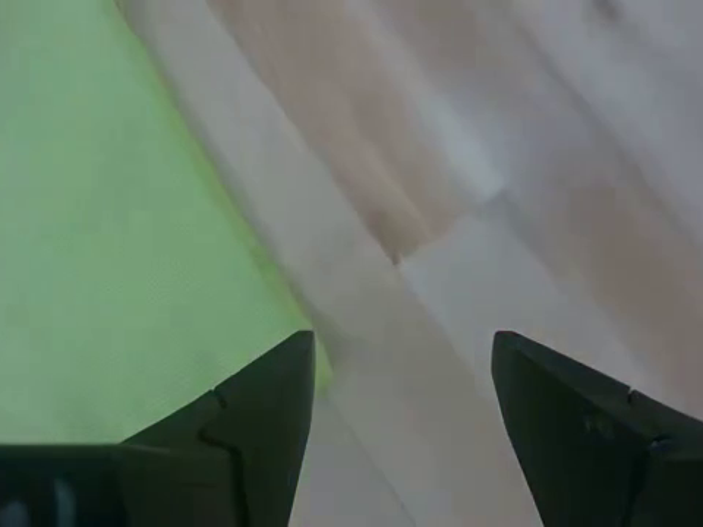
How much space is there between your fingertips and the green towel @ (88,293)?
Roughly 12.5 centimetres.
